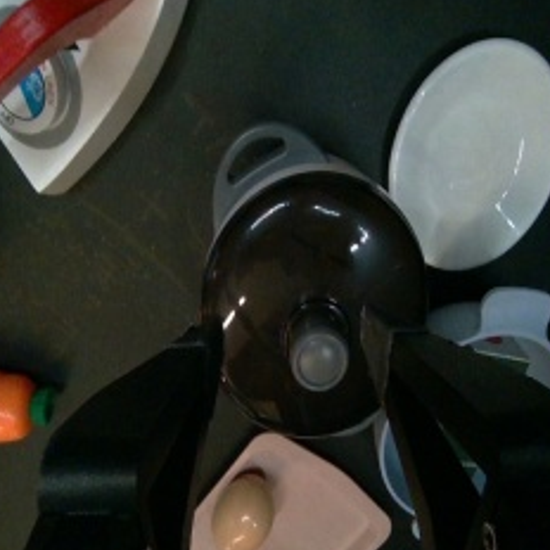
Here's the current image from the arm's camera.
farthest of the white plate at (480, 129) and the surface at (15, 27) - The white plate at (480, 129)
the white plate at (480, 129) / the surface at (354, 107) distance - 7.3 centimeters
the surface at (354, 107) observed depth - 21.2 centimeters
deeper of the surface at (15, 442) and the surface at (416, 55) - The surface at (15, 442)
